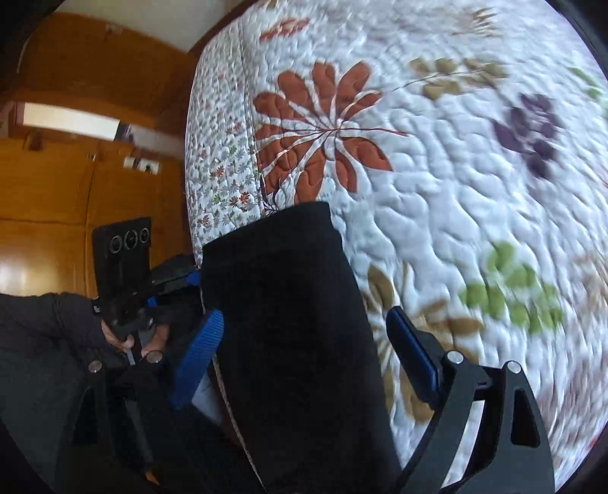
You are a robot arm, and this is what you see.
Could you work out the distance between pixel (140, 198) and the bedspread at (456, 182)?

151.6 cm or so.

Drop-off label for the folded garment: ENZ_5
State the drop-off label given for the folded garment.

The drop-off label for the folded garment is ENZ_5.

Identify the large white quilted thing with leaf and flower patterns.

It is a floral bedspread.

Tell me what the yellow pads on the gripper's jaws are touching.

The gripper's pads are blue, not yellow.

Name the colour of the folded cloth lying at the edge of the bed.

Black

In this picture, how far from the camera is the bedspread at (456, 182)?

Around 13.6 cm.

